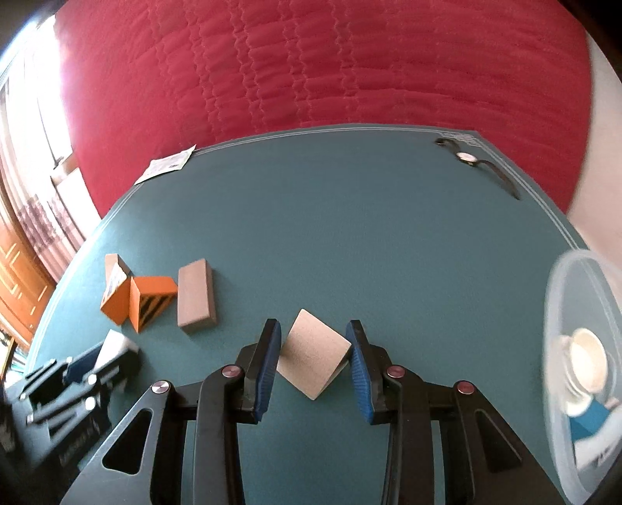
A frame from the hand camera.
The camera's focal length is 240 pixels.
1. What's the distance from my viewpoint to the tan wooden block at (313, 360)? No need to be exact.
That's 11 cm.
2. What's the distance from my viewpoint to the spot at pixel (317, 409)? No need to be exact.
That's 11 cm.
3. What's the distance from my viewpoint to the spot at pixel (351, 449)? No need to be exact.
That's 10 cm.
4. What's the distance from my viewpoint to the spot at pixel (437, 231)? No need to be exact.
That's 19 cm.
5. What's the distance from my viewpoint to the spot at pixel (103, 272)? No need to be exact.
That's 23 cm.
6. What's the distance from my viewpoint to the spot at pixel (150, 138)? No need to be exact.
That's 46 cm.
